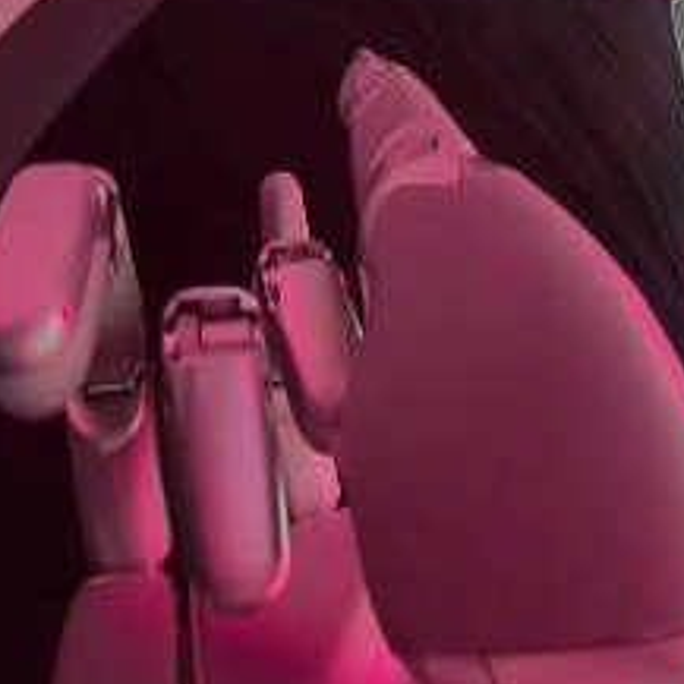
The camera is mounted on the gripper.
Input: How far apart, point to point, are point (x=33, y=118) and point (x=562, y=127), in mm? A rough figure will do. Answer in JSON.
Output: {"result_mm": 1241}
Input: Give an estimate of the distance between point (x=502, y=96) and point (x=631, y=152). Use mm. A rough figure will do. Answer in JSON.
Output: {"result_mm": 645}
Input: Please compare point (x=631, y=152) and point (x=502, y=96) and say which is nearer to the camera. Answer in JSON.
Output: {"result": "point (x=502, y=96)"}
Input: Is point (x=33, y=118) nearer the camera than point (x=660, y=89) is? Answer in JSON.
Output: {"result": true}
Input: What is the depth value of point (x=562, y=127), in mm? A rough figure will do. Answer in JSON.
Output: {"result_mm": 1052}
